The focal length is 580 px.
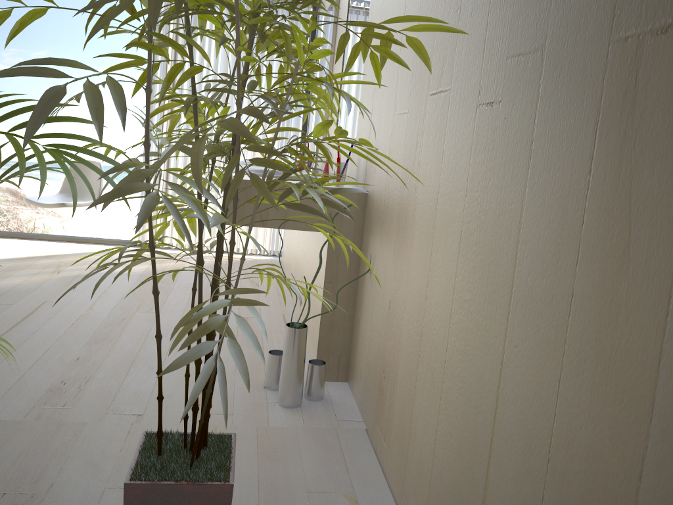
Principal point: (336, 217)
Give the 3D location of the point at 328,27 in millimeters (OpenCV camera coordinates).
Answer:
(-48, -1212, 3721)

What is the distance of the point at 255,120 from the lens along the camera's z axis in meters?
4.64

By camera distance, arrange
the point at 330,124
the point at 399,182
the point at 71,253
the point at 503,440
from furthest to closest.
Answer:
the point at 71,253
the point at 399,182
the point at 503,440
the point at 330,124

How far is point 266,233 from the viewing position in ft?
15.4

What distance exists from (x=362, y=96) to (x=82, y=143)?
13103 millimetres

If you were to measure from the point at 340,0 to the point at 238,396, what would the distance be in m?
2.41

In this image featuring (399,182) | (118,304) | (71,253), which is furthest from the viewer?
(71,253)

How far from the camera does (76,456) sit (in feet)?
5.31

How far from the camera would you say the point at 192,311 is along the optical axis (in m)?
1.00

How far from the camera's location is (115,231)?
14.5 m

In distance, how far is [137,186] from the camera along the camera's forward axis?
868 mm

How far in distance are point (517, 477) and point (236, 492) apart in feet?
2.85

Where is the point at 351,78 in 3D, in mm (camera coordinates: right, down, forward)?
(76, -681, 2853)

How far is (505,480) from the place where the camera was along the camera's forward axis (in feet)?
3.19

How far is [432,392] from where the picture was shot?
1355 mm

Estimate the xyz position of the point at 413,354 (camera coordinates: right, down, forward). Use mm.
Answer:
(200, 357, 1521)

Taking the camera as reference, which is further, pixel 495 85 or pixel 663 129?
pixel 495 85

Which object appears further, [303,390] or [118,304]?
[118,304]

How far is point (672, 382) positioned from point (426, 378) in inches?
32.3

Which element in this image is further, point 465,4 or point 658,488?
point 465,4

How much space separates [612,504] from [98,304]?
282 centimetres

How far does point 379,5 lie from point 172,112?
1.47m

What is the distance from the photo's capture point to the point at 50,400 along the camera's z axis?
1.93 m
